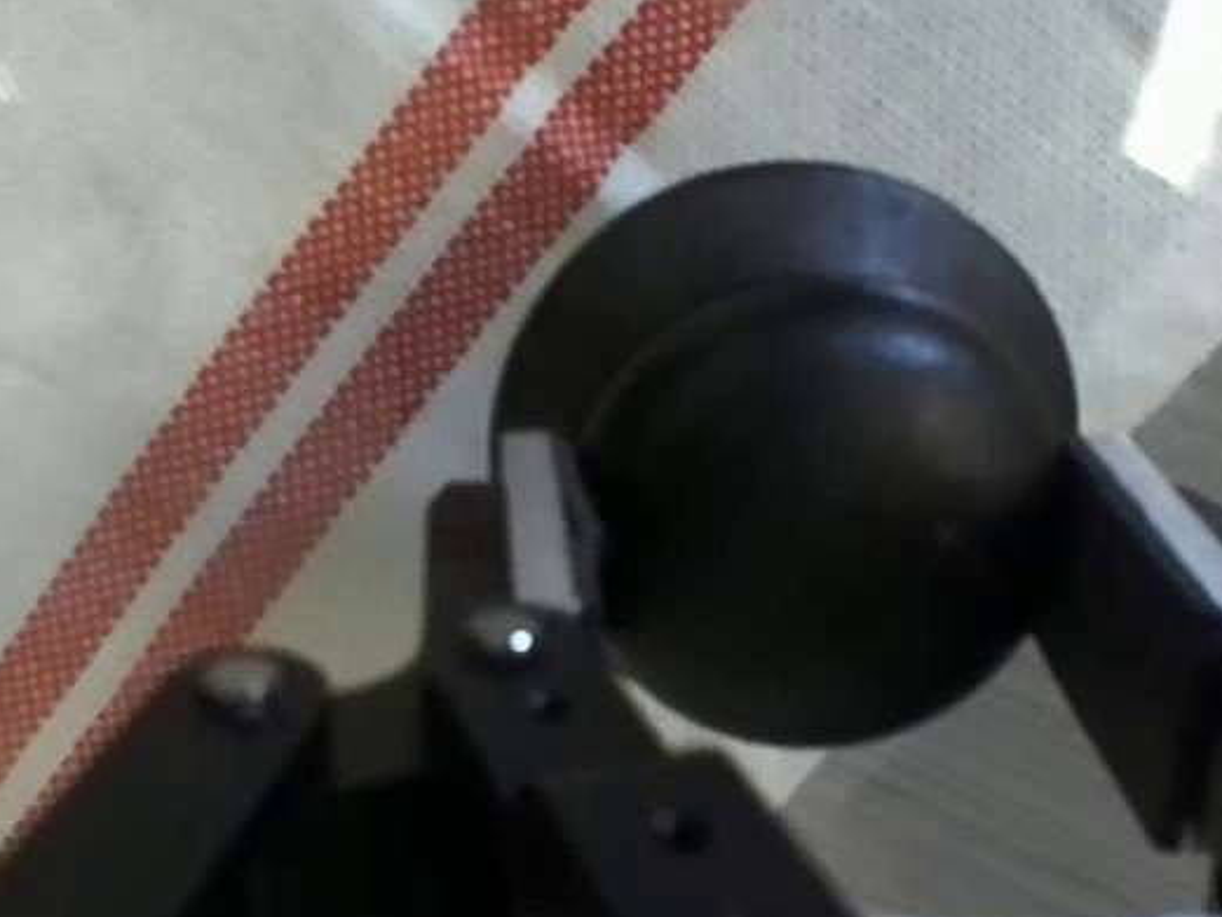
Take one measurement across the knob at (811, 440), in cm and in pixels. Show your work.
Real span ~ 5.8 cm
Endpoints: (674, 185), (953, 704)
Span in pixels = sqrt((953 - 674)**2 + (704 - 185)**2) = 589 px
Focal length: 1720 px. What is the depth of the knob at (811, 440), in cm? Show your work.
Distance = focal length * real span / span in pixels = 1720 * 5.8 / 589 = 16.9 cm
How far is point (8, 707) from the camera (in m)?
0.225
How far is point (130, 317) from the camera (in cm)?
21.1
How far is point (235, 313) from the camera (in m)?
0.211
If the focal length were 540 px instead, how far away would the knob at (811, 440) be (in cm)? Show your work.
Distance = focal length * real span / span in pixels = 540 * 5.8 / 589 = 5.3 cm
